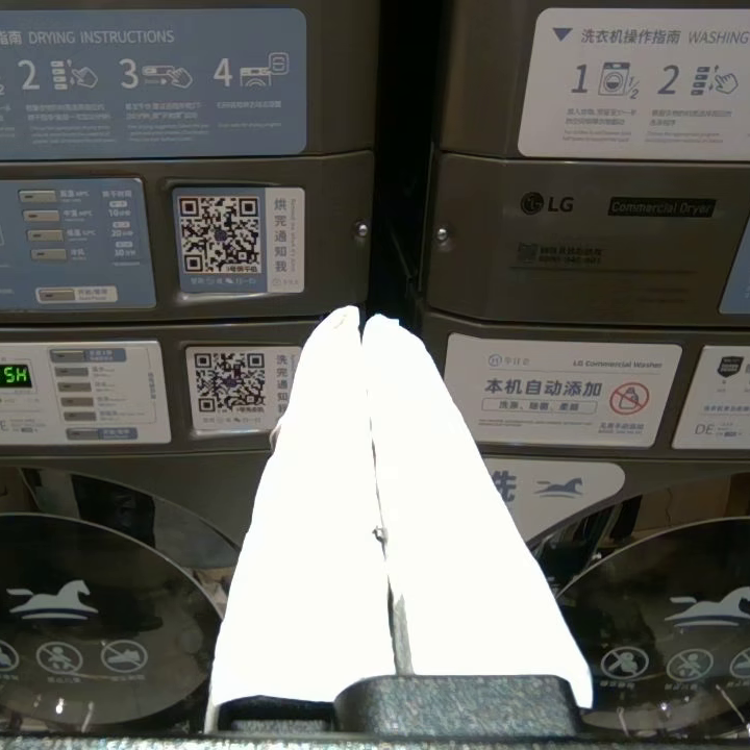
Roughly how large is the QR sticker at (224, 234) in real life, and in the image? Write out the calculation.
Actual span ~ 6.3 cm
Opposite edges: (179, 234), (260, 234)
Apparent span = 260 - 179 = 81 px
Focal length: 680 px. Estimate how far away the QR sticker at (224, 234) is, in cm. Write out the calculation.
Depth = focal length * actual span / apparent span = 680 * 6.3 / 81 = 52.9 cm
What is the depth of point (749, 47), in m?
0.447
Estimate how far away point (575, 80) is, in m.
0.467
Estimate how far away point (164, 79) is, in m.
0.473
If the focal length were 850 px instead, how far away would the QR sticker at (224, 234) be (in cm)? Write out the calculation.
Depth = focal length * actual span / apparent span = 850 * 6.3 / 81 = 66.1 cm
